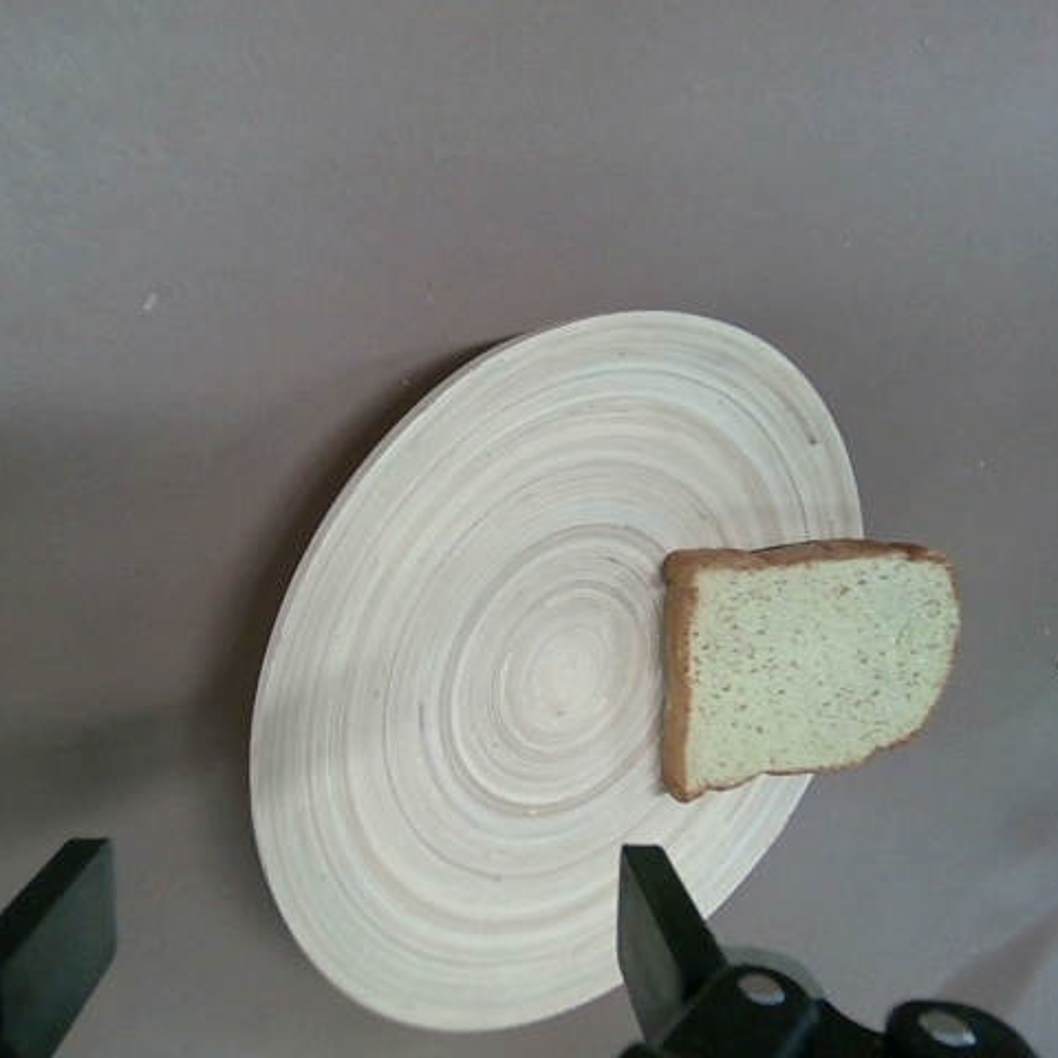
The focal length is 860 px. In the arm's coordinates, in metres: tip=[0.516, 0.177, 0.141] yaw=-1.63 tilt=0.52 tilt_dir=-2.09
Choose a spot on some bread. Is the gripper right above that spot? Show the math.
Bread: pixel (810, 651)
Going straight down, the gripper lands at: (191, 609)
Gap right in the image ≈ 0.257 m
Gap up in the image ≈ -0.058 m
Image right, in the arm's axes = (cos(yaw), sin(yaw)) = (cos(-1.63), sin(-1.63)) = (-0.059, -0.998)
Image up, in the arm's axes = (-sin(yaw), cos(yaw)) = (0.998, -0.059)
Move = gap right × image right + gap up × image up = 0.257 × (-0.059, -0.998) + (-0.058) × (0.998, -0.059) = (-0.073, -0.253) m
Goal = tip + move = (0.516, 0.177) + (-0.073, -0.253) = (0.443, -0.076) m
Length of the move = √((-0.073)² + (-0.253)²) = 0.263 m
Lined up (within 0.02 m)? 0.263 ≥ 0.02, so no
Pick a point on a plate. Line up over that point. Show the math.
Plate: pixel (457, 728)
Going straight down, the gripper lands at: (191, 609)
Gap right in the image ≈ 0.095 m
Gap up in the image ≈ -0.066 m
Image right, in the arm's axes = (cos(yaw), sin(yaw)) = (cos(-1.63), sin(-1.63)) = (-0.059, -0.998)
Image up, in the arm's axes = (-sin(yaw), cos(yaw)) = (0.998, -0.059)
Move = gap right × image right + gap up × image up = 0.095 × (-0.059, -0.998) + (-0.066) × (0.998, -0.059) = (-0.071, -0.091) m
Goal = tip + move = (0.516, 0.177) + (-0.071, -0.091) = (0.445, 0.086) m
Length of the move = √((-0.071)² + (-0.091)²) = 0.115 m
Lined up before the move (within 0.02 m)? 0.115 ≥ 0.02, so no
